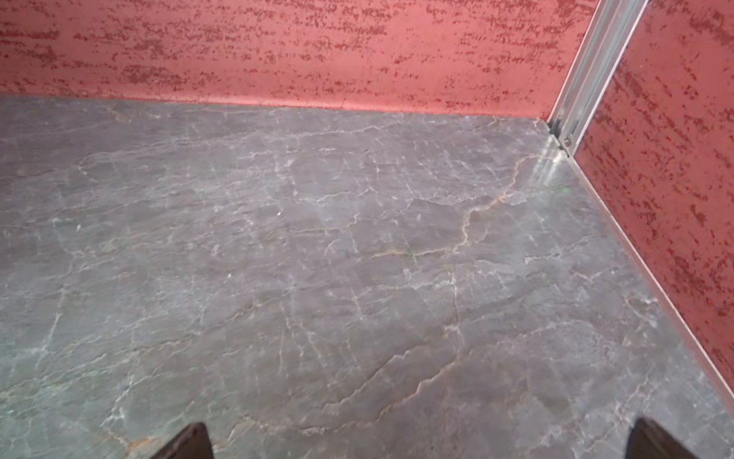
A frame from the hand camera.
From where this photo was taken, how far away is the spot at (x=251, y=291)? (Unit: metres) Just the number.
0.294

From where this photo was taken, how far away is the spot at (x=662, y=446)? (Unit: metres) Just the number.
0.078

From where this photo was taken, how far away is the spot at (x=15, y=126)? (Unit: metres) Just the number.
0.376

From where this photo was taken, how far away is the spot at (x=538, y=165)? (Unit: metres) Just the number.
0.414

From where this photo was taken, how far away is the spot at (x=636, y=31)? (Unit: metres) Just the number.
0.404

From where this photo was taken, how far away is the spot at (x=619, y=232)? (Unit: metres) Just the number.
0.440

